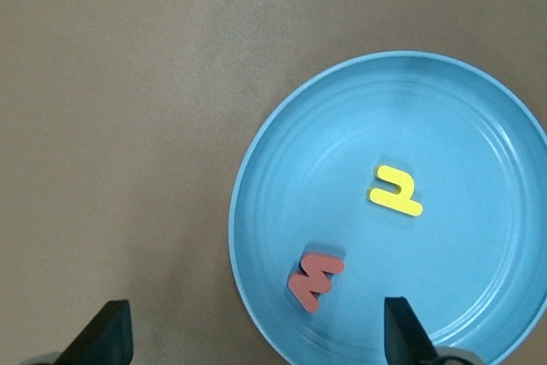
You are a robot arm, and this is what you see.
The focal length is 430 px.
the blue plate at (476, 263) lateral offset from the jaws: 12.9 cm to the right.
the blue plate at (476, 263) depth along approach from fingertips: 9.7 cm.
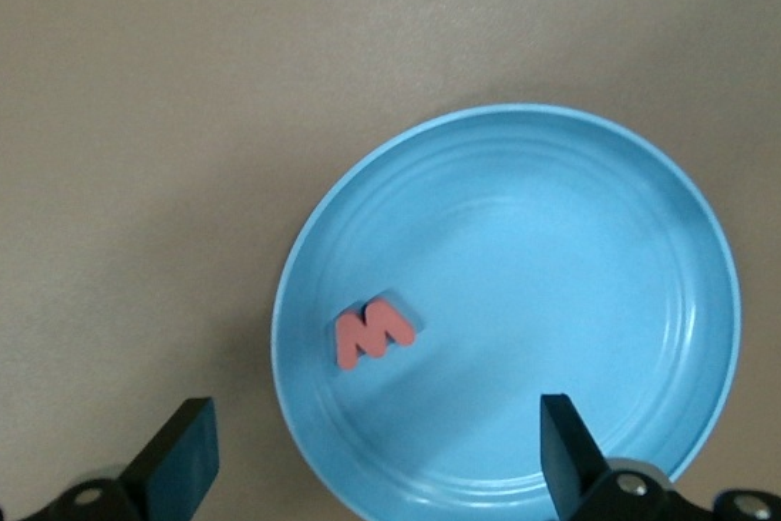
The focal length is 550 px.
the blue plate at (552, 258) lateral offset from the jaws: 7.3 cm to the right.
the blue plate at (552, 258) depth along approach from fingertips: 8.5 cm.
